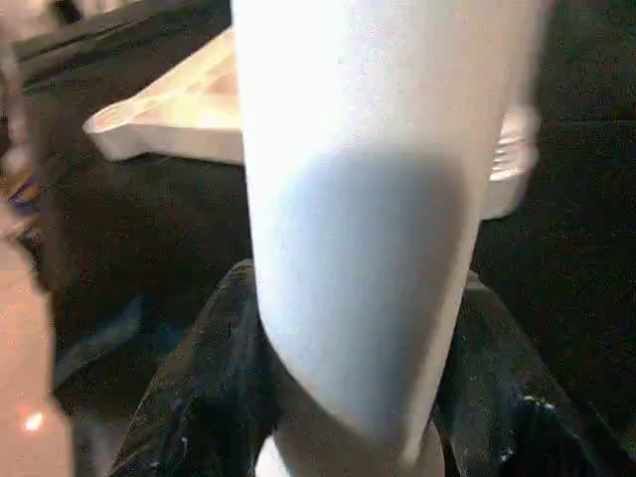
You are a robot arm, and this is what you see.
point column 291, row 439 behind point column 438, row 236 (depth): 23 mm
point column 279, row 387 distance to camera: 81 mm
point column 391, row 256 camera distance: 62 mm
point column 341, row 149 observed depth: 56 mm
